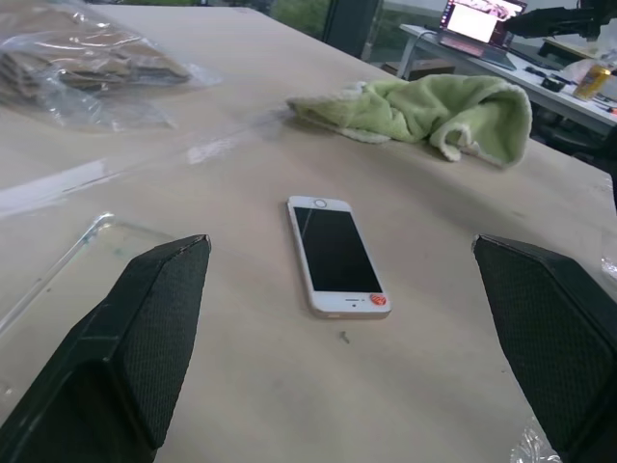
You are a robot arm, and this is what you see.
Operator: How much more remote from the camera is the spot at (74, 30) than the phone @ (335, 253) in centimetres?
Robot: 5.1
Operator: The spot at (4, 347) nearer to the lens than the case @ (67, 264)? Reply YES or NO.
Robot: YES
Operator: Need the camera-distance difference: the spot at (499, 213) minus the spot at (422, 431). Measure in centimetres.
Robot: 21.7
Operator: Estimate the distance between the camera and the spot at (251, 366). Measure in centimetres.
Robot: 18.9
Operator: What's the distance from my viewpoint to the spot at (516, 298) in centimetres?
Robot: 8.1
Operator: Find the real distance, not the image one, between the case @ (67, 264) and the phone @ (335, 253). Measure in centimetres.
Robot: 16.5
Operator: Give me the range from the camera to the spot at (258, 346). Measure in centimetres.
Robot: 19.9
